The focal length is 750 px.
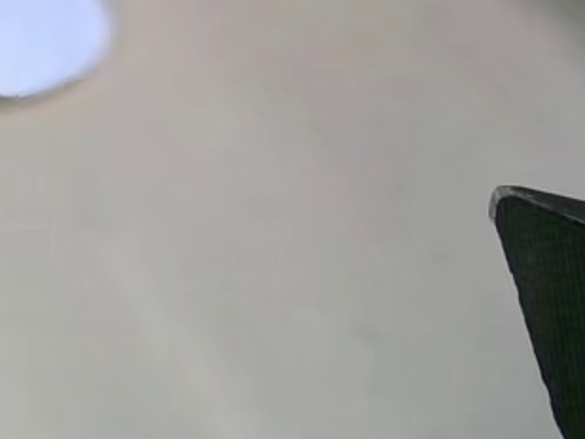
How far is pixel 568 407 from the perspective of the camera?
0.091 m

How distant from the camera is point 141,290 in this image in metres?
0.186

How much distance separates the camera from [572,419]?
90 millimetres

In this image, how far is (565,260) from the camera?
91 millimetres

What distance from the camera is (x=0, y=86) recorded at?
21.0cm

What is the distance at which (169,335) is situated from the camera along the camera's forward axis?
0.597 ft

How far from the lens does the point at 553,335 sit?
0.309 ft
